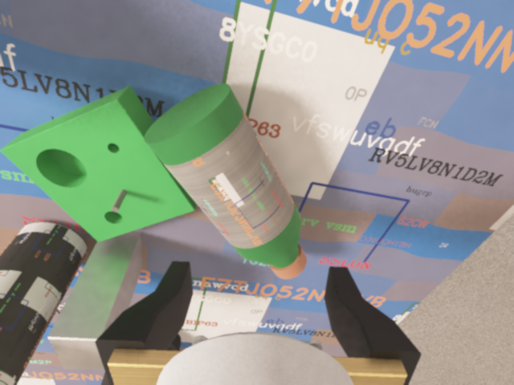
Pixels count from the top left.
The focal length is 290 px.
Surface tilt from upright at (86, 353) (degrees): 90
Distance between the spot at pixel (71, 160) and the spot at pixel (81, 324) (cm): 10.7
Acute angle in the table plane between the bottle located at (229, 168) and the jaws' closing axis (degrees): 63
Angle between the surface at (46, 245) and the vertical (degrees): 0
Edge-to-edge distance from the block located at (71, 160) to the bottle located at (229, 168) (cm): 0.5
